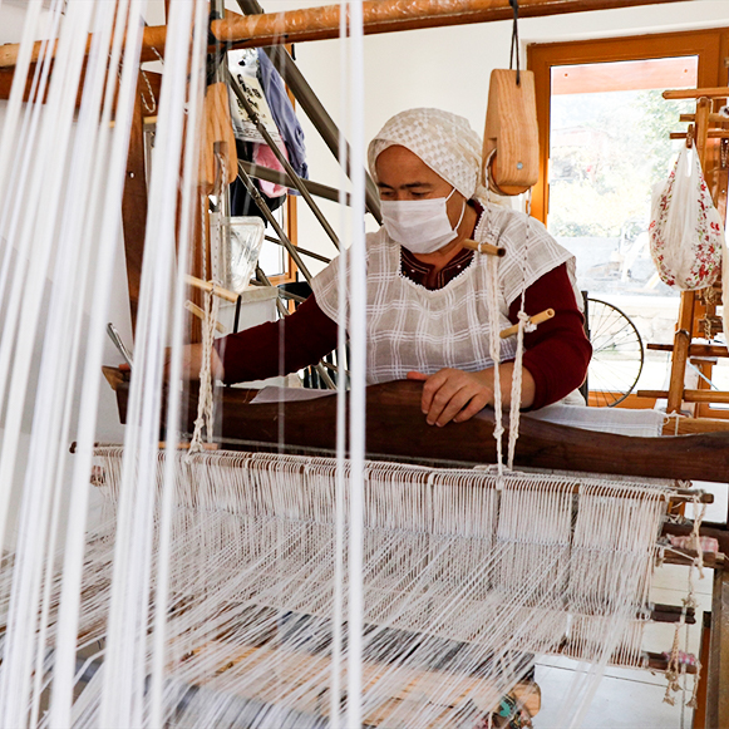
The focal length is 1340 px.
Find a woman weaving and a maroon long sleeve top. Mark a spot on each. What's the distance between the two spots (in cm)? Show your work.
Woman weaving: at (436, 286), depth ~ 275.8 cm
Maroon long sleeve top: at (319, 334), depth ~ 294.2 cm
Offset across the image ~ 24.8 cm
Depth offset = 294.2 - 275.8 = 18.4 cm
Distance = sqrt(offset across the image**2 + depth offset**2) = sqrt(24.8**2 + 18.4**2) = 30.9 cm
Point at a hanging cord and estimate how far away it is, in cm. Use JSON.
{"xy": [210, 321], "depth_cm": 231.5}
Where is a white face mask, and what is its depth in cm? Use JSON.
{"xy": [419, 223], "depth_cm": 261.1}
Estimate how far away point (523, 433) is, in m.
2.30
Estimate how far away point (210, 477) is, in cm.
241.3
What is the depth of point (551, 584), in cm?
216.5
